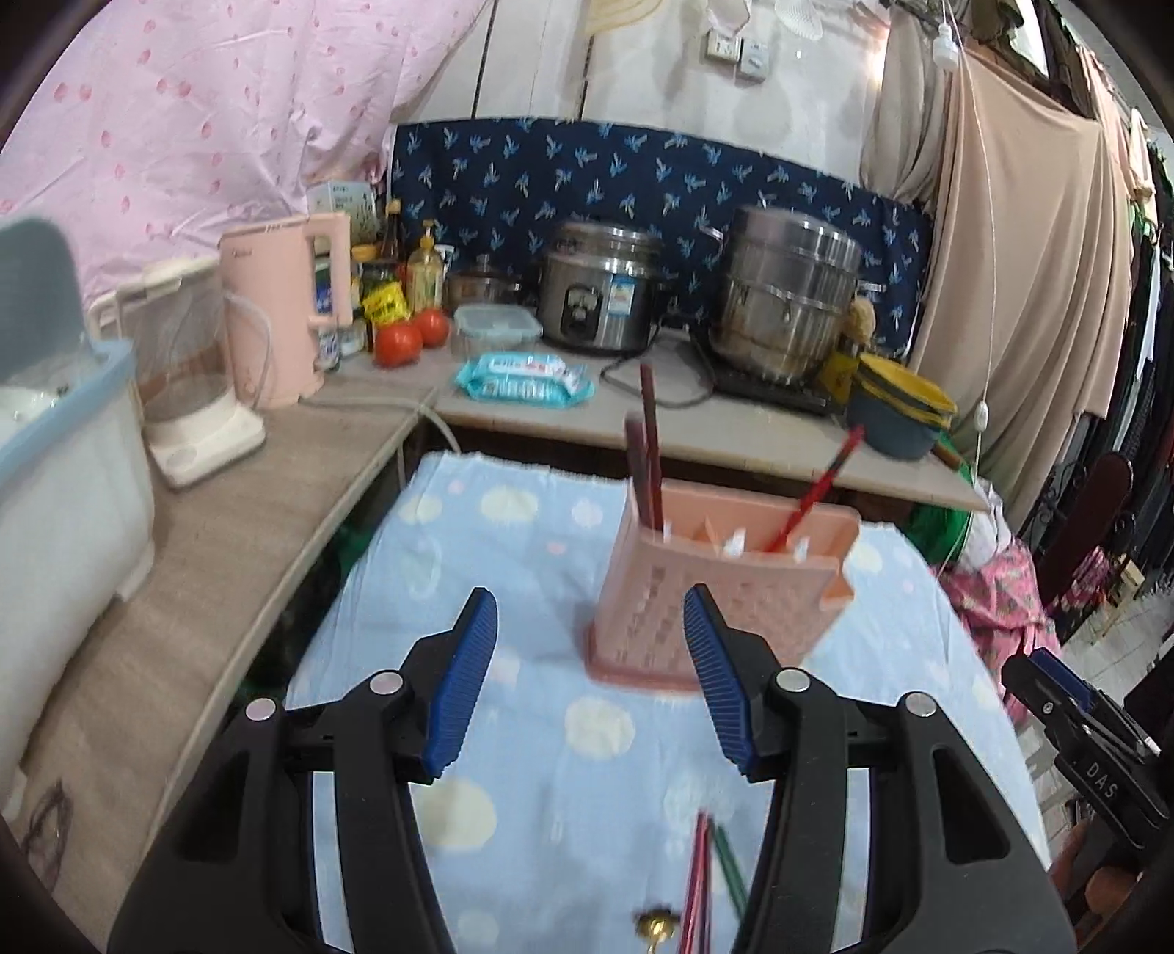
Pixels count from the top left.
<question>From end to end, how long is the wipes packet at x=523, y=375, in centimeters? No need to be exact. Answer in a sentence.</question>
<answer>Judging from the image, the wipes packet at x=523, y=375 is about 20 cm long.</answer>
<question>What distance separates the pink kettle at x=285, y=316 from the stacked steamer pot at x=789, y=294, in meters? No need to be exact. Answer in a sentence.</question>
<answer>distance from the pink kettle at x=285, y=316 to the stacked steamer pot at x=789, y=294 is roughly 0.77 m</answer>
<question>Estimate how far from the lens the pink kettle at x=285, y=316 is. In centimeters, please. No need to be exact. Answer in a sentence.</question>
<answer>From where the picture was taken, the pink kettle at x=285, y=316 is about 44 cm away.</answer>
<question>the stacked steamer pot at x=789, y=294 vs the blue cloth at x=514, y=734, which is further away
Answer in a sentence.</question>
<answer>Out of the stacked steamer pot at x=789, y=294 and the blue cloth at x=514, y=734, the one further from the camera is the stacked steamer pot.</answer>
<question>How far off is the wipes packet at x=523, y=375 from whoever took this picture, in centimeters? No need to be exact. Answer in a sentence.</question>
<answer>The wipes packet at x=523, y=375 appears at a camera distance of 63 cm.</answer>
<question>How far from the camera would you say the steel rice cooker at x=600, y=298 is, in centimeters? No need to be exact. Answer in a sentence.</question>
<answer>The distance between the lens and the steel rice cooker at x=600, y=298 is 78 cm.</answer>
